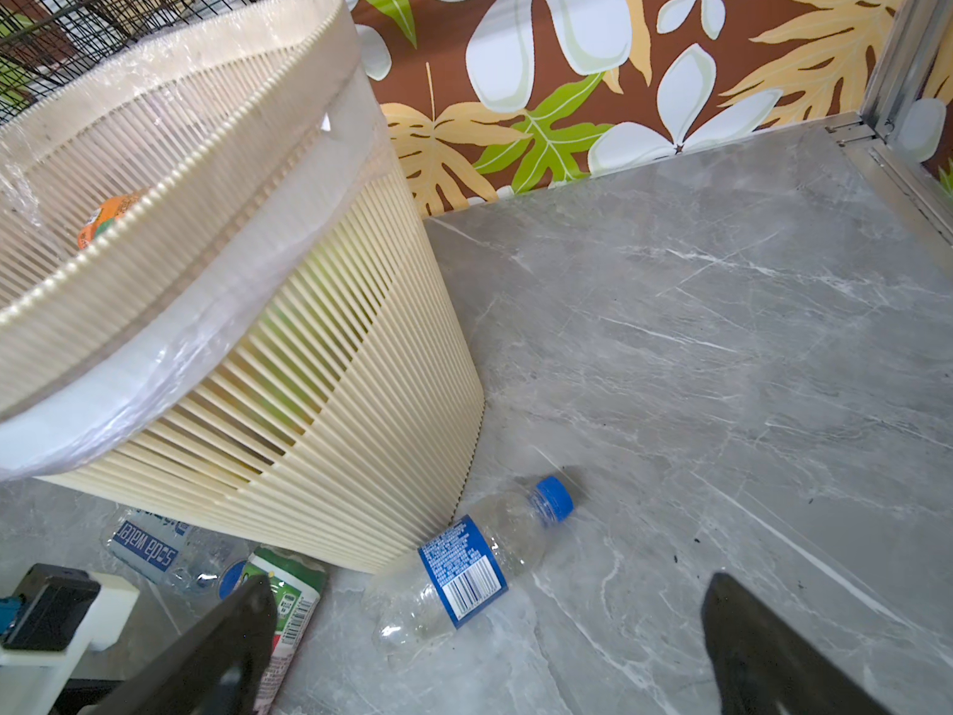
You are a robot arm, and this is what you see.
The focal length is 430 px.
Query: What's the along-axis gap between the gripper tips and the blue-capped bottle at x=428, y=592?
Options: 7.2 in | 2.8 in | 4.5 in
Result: 4.5 in
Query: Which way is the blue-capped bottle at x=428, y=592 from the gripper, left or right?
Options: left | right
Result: left
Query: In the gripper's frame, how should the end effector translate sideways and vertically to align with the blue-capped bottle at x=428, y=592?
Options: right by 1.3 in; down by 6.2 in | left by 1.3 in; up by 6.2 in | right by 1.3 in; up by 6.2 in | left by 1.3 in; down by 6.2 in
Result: left by 1.3 in; down by 6.2 in
